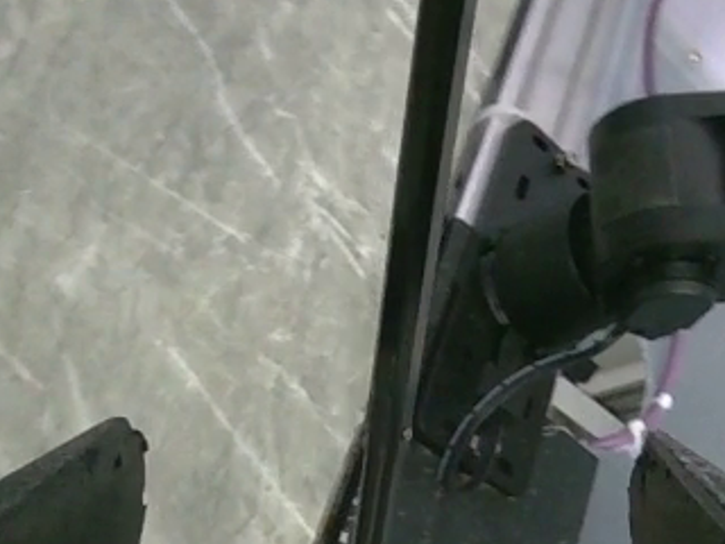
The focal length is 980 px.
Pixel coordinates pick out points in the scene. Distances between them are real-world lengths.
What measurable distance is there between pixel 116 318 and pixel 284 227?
0.292 feet

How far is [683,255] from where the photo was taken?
1.204 feet

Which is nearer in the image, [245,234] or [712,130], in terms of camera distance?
[712,130]

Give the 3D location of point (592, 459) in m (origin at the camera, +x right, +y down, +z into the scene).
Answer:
(0.117, 0.095, 0.486)

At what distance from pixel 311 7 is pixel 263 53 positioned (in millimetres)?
44

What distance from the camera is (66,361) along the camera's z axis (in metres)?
0.349

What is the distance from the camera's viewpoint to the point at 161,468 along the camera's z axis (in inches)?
14.03

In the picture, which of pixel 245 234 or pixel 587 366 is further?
pixel 587 366

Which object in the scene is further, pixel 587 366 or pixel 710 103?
pixel 587 366

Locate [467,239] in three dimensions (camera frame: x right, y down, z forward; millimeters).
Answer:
(53, -16, 482)

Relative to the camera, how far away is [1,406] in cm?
33.1

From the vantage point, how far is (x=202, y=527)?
1.175ft

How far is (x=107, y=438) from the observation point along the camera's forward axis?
0.443 feet

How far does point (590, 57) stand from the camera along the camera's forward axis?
0.604 meters

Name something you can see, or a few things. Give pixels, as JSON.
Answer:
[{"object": "shaft", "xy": [418, 234]}]

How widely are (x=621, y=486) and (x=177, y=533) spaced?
0.245 m

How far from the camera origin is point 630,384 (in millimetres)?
515

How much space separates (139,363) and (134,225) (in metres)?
0.055
